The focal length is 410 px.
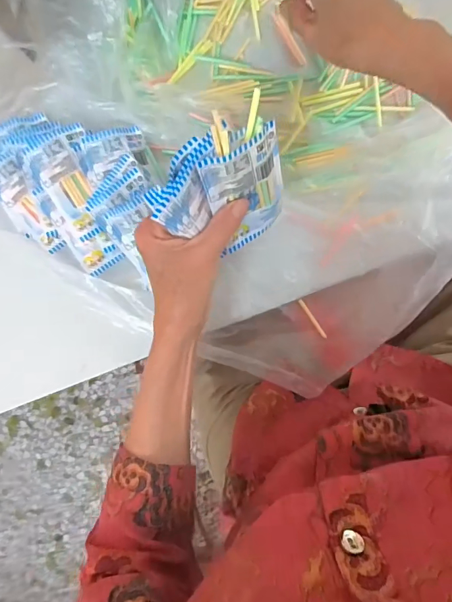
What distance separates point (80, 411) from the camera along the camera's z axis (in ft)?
3.63

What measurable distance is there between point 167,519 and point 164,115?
14.85 inches

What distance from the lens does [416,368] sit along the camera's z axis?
1.578ft

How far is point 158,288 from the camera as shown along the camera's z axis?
0.33 meters

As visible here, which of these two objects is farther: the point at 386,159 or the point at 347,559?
the point at 386,159

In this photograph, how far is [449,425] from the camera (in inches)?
13.79

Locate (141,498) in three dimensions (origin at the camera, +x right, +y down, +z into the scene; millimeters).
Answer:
(-67, 156, 326)

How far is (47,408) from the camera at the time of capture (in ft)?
3.62

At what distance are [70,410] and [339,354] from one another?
0.86m

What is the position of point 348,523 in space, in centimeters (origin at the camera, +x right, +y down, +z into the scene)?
(7.7, 13.8, 25.7)

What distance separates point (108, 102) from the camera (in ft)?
1.37

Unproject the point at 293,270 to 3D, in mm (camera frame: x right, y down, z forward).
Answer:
(70, -32, 428)

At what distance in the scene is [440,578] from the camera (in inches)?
8.55

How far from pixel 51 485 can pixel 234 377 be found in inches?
32.84

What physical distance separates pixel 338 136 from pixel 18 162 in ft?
1.06

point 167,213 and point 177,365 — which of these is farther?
point 177,365

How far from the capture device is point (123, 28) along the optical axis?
1.251 ft

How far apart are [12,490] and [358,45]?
1.27 metres

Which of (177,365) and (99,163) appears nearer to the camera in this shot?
(177,365)

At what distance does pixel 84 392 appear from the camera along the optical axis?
110.5 centimetres

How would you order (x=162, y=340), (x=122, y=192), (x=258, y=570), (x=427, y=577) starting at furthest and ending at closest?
(x=122, y=192), (x=162, y=340), (x=258, y=570), (x=427, y=577)

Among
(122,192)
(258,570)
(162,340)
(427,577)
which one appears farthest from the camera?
(122,192)

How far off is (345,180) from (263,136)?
0.15m
